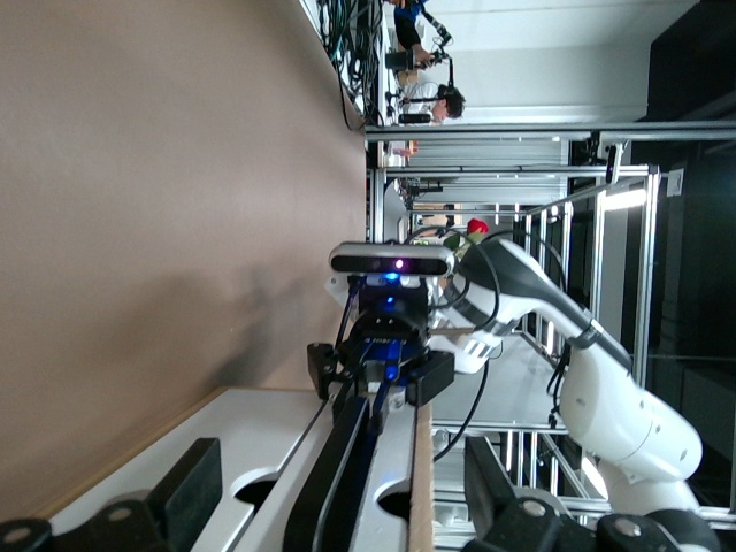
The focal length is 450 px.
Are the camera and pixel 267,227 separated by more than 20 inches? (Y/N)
Y.

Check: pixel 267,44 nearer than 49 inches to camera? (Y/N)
Y.

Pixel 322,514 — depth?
7.1 inches from the camera.

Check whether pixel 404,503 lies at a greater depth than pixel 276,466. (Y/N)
N.

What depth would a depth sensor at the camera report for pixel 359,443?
11.1 inches from the camera.

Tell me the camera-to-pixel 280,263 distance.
25.9 inches from the camera.

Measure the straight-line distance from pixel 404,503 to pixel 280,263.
~18.5 inches

